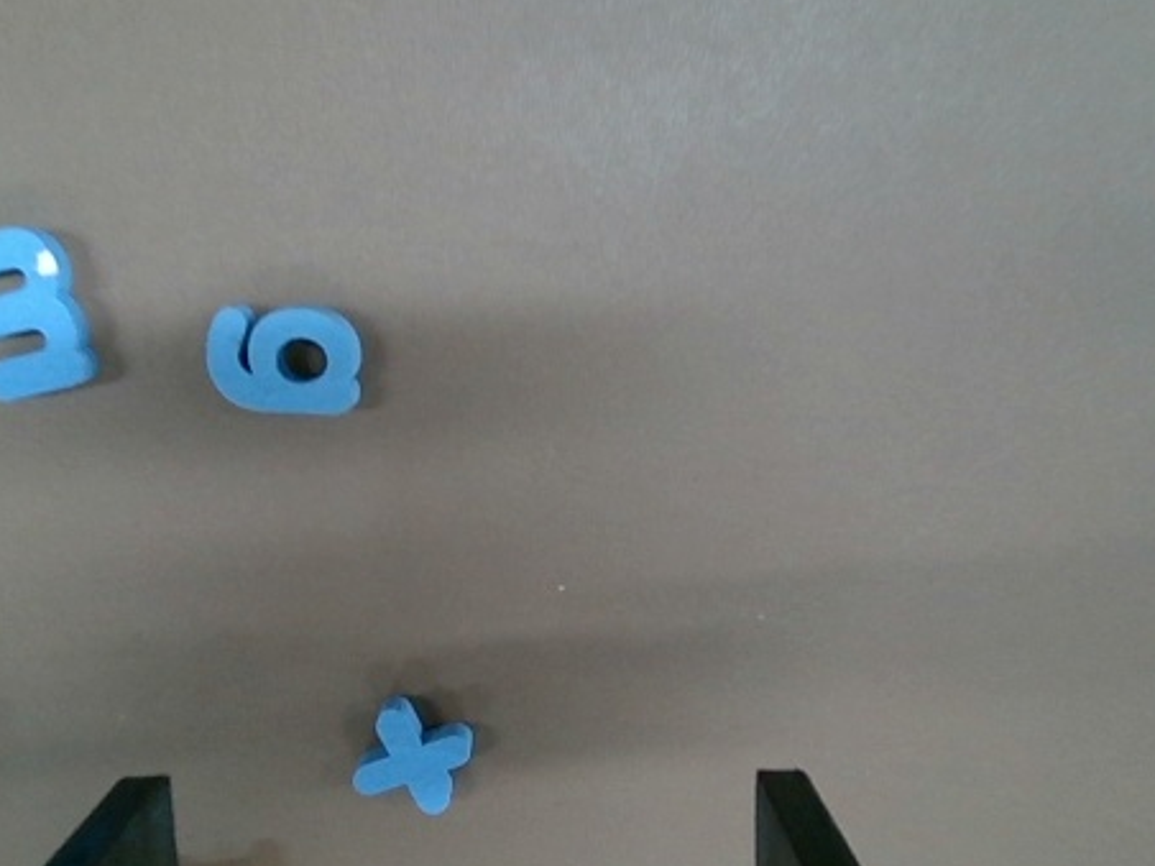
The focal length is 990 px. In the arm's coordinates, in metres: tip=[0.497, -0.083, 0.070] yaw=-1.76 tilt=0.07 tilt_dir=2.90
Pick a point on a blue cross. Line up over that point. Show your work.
Blue cross: pixel (410, 757)
Where the gripper would land: (482, 623)
Error right in the image ≈ -0.018 m
Error up in the image ≈ -0.032 m
Image right, in the arm's axes = (cos(yaw), sin(yaw)) = (cos(-1.76), sin(-1.76)) = (-0.188, -0.982)
Image up, in the arm's axes = (-sin(yaw), cos(yaw)) = (0.982, -0.188)
Move = error right * image right + error up * image up = -0.018 * (-0.188, -0.982) + (-0.032) * (0.982, -0.188) = (-0.028, 0.024) m
Goal = tip + move = (0.497, -0.083) + (-0.028, 0.024) = (0.469, -0.059) m
Distance to move = sqrt((-0.028)^2 + 0.024^2) = 0.037 m
Already lined up (within 0.02 m)? 0.037 >= 0.02, so no
